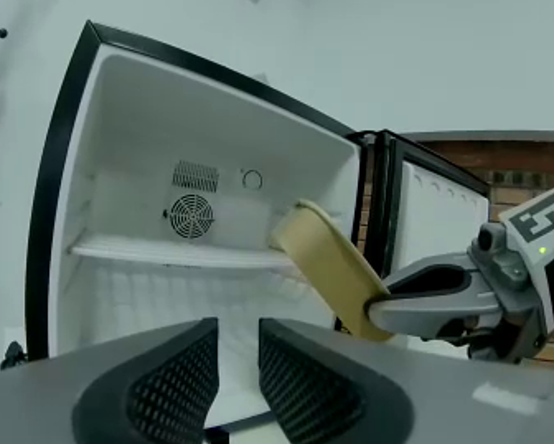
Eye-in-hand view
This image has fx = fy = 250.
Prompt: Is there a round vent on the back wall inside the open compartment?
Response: Yes, there is.

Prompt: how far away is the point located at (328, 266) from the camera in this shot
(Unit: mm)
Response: 207 mm

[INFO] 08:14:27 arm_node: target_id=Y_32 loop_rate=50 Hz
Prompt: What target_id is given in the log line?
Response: The target_id is Y_32.

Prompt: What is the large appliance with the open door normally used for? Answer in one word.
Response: Cooling

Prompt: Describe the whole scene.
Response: A small fridge with a black frame and white interior stands open, with a shelf across it and vents on its back wall. A second robot gripper on the right holds a yellowish, flat-sided object at the opening, while the dark textured fingertips of the camera's own gripper show at the bottom. Pale walls and some brickwork are visible around it.

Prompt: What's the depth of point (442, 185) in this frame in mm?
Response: 438 mm

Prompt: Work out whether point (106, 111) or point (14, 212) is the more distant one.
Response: point (14, 212)

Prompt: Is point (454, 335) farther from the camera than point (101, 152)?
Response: no

